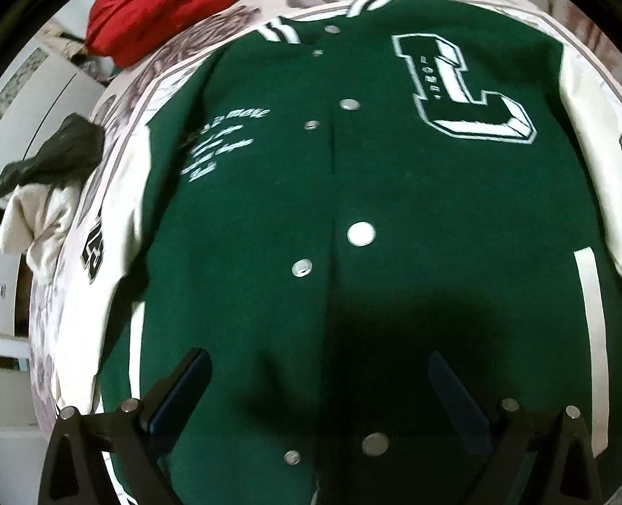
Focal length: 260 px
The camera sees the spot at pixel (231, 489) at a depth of 0.115 meters.
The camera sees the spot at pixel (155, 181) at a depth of 0.214 meters.
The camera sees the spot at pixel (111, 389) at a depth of 0.176 meters.
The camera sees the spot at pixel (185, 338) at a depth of 0.164 meters.
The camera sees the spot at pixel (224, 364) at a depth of 0.148 meters.
